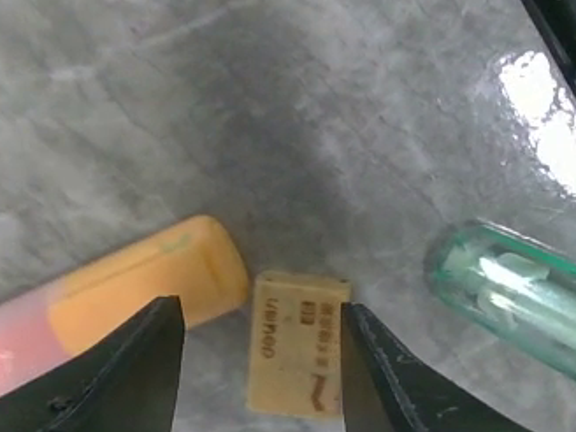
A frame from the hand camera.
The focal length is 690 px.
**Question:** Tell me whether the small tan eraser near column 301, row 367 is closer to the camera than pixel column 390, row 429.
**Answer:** no

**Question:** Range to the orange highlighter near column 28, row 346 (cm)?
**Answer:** 16.5 cm

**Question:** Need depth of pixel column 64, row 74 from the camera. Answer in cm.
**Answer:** 16.9 cm

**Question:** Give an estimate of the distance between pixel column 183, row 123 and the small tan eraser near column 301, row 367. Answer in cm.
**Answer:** 6.5 cm

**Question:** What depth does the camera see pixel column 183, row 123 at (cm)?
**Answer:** 16.7 cm

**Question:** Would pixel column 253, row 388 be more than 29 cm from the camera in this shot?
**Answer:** no

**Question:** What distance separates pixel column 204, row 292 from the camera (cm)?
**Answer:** 15.8 cm

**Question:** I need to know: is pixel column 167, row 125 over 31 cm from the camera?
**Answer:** no

